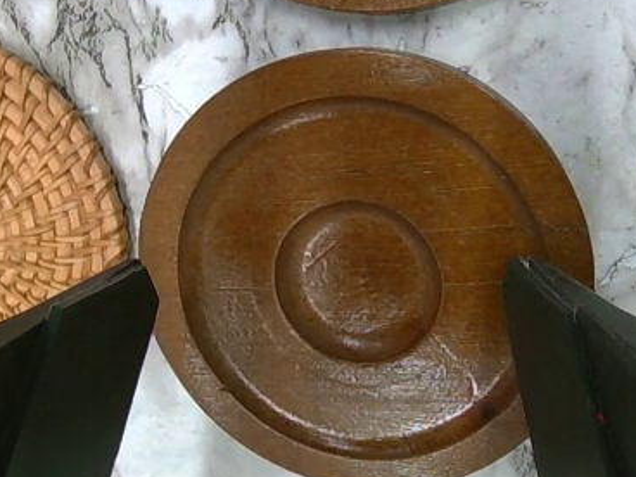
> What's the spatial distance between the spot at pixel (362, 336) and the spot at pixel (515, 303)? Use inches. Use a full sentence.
Measured in 3D, the distance from the spot at pixel (362, 336) to the spot at pixel (515, 303) is 1.6 in.
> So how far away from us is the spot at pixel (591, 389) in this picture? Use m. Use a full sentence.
From the viewpoint of this photo, the spot at pixel (591, 389) is 0.098 m away.
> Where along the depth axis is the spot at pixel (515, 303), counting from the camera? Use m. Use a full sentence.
The range from the camera to the spot at pixel (515, 303) is 0.142 m.
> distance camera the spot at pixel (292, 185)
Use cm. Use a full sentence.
Seen from the camera, the spot at pixel (292, 185) lies at a depth of 15.8 cm.
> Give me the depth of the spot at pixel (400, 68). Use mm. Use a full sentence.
The estimated depth of the spot at pixel (400, 68) from the camera is 142 mm.
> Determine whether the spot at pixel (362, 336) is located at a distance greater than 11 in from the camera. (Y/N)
N
